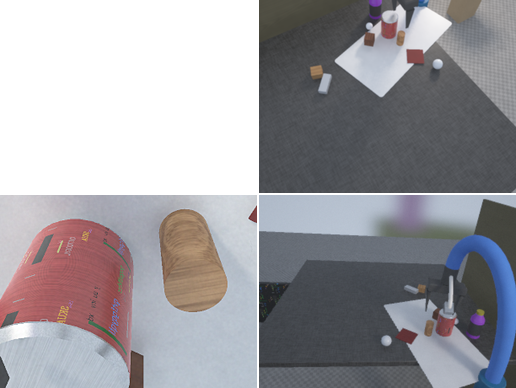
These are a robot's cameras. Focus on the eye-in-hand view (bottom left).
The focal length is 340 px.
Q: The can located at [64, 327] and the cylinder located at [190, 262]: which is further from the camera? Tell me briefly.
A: Farther: the cylinder
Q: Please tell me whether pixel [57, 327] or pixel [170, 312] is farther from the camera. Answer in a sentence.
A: I think pixel [170, 312].
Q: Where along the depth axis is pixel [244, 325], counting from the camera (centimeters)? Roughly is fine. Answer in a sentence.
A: It's 28 centimeters away.
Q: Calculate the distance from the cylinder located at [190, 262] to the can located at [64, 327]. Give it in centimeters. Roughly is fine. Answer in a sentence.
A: I'd say 7 centimeters.
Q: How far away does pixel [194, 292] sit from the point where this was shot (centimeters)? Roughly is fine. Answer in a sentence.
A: The depth is 18 centimeters.
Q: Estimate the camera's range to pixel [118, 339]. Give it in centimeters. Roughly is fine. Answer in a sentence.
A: The camera is 16 centimeters from pixel [118, 339].
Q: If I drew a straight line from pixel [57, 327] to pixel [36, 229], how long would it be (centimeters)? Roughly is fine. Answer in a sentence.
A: I get 11 centimeters.
